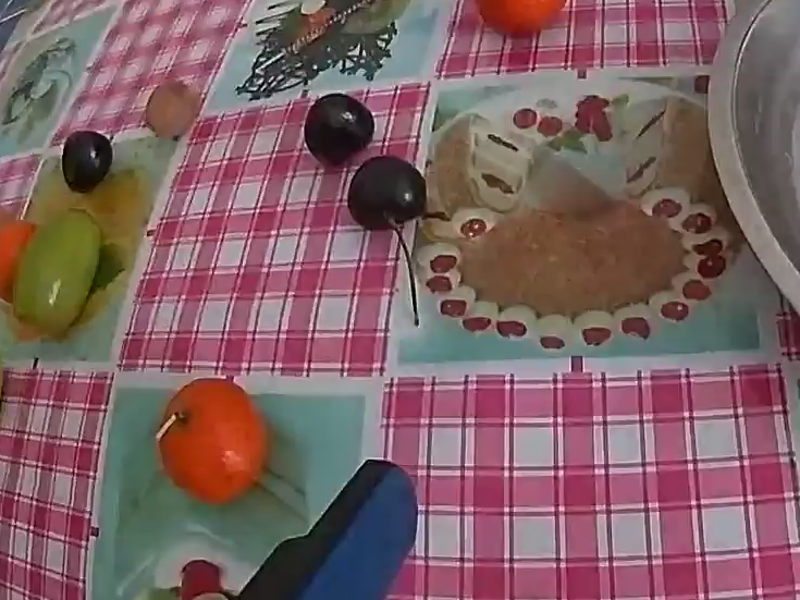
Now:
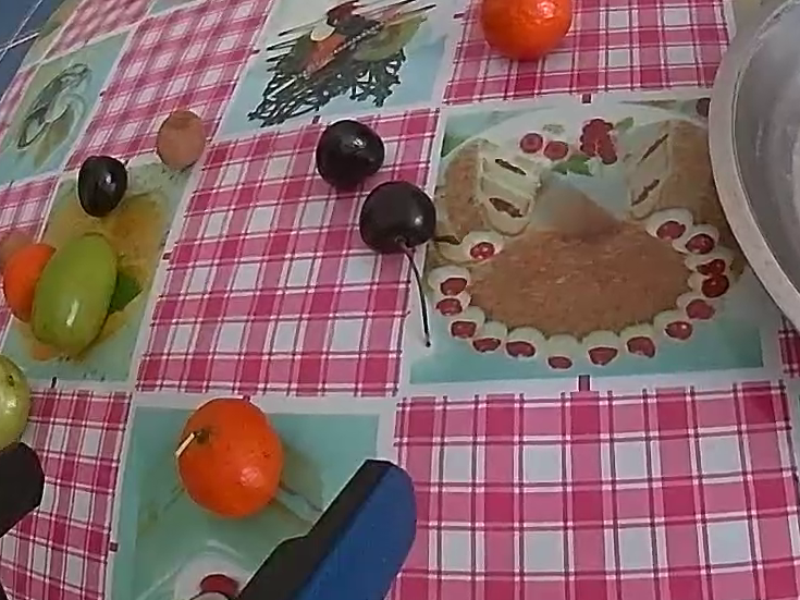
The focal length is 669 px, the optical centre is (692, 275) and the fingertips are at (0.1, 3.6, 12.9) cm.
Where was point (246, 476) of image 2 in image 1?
[229, 459]
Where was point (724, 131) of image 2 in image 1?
[723, 109]
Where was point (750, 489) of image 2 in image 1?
[746, 474]
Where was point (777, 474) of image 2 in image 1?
[774, 459]
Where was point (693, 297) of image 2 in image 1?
[689, 277]
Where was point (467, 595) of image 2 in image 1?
[455, 581]
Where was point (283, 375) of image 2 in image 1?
[267, 354]
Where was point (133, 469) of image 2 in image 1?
[114, 452]
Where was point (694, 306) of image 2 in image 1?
[690, 286]
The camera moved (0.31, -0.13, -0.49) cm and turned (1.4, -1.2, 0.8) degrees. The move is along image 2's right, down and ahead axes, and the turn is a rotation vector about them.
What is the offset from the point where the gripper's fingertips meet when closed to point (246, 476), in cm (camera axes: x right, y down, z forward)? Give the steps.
In image 1: (229, 459)
Lens distortion: too large to triangulate
Depth ~ 15.7 cm
Right of the camera ~ -13.0 cm
Down from the camera ~ 5.9 cm
From the fingertips = (right, down, depth) - fingertips = (-13.0, 5.9, 15.7) - (0.1, 3.6, 12.9) = (-13.1, 2.3, 2.8) cm
Between the fingers? no
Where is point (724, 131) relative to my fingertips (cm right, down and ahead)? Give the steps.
In image 1: (723, 109)
Lens distortion: small
Corrected for the turn = (723, 109) rotated by (-1.4, 1.2, -0.8) degrees = (735, 126)
Parallax in x = 735 - 724 = 11 px
Pixels from centre = 735 - 692 = 43 px
Depth = (focal length * move right - pixels from centre * move ahead) / parallax = (669 * 0.31 - 43 * (-0.49)) / 11 = (207.39 - (-21.07)) / 11 = 228.46 / 11 = 20.8 cm
Right of the camera = (x - centre x) * depth / focal length = (724 - 692) * 20.8 / 669 = 1.0 cm
Down from the camera = (y - centre y) * depth / focal length = (131 - 275) * 20.8 / 669 = -4.5 cm
From the fingertips = (right, down, depth) - fingertips = (1.0, -4.5, 20.8) - (0.1, 3.6, 12.9) = (0.9, -8.1, 7.9) cm
Between the fingers? no
